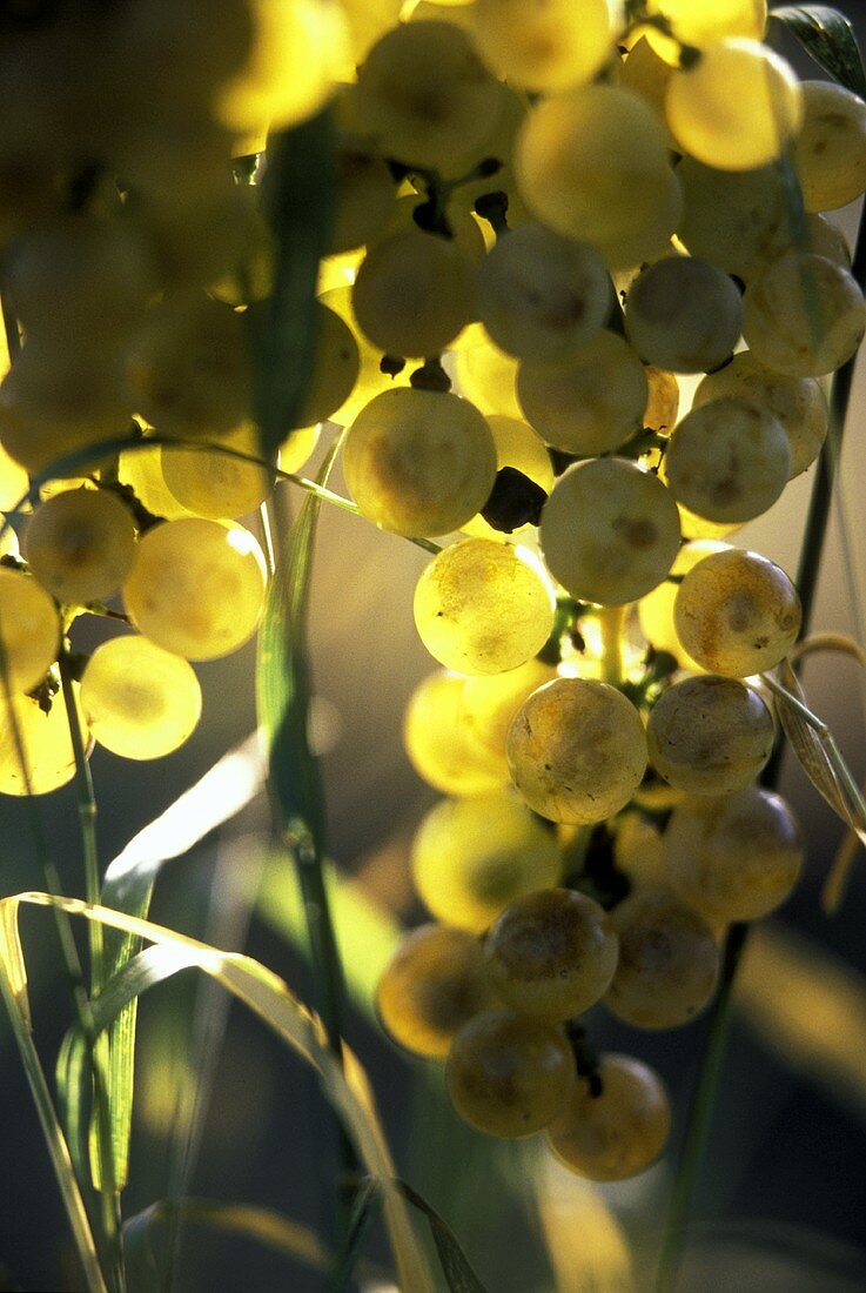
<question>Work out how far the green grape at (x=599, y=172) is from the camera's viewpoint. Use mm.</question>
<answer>184</answer>
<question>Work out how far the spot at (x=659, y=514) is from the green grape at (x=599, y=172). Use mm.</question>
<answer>41</answer>
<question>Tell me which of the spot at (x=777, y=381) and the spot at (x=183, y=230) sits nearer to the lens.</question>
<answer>spot at (x=183, y=230)</answer>
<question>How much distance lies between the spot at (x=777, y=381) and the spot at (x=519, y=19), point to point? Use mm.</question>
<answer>59</answer>
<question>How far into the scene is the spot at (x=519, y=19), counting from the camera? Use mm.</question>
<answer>182</answer>
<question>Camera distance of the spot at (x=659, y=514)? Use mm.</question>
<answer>209</answer>
